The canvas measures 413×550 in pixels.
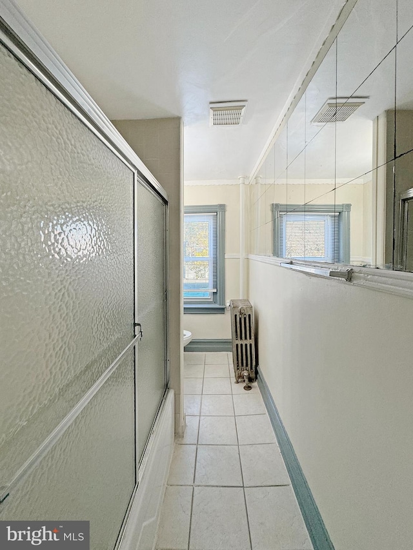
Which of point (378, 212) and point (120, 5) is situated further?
point (120, 5)

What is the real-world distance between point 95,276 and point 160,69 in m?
1.24

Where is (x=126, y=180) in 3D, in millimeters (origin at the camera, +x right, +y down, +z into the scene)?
(-311, -364, 1101)

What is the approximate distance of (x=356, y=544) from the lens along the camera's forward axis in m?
0.92

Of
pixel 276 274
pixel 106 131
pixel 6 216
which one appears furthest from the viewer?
pixel 276 274

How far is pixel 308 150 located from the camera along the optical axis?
1.46 meters

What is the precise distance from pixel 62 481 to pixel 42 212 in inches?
22.6

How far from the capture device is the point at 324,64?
3.93 feet

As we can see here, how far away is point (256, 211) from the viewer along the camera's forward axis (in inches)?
128

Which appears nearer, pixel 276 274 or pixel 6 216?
pixel 6 216

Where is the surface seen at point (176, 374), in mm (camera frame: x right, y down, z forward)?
(-216, 717, 2053)

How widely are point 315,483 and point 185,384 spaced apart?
1.75m

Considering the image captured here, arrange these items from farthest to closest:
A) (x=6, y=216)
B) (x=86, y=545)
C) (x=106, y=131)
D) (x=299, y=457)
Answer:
1. (x=299, y=457)
2. (x=106, y=131)
3. (x=86, y=545)
4. (x=6, y=216)

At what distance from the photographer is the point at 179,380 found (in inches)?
81.0

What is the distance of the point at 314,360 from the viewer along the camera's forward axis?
1.35 metres

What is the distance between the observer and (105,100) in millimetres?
1749

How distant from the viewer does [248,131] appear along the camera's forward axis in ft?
7.18

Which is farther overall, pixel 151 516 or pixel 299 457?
pixel 299 457

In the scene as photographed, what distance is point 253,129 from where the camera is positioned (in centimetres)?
215

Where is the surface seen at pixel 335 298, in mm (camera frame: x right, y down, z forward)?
(505, 93, 1111)

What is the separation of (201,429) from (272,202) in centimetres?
185

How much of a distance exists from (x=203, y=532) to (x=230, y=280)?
2.78m

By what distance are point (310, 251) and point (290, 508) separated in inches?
52.1
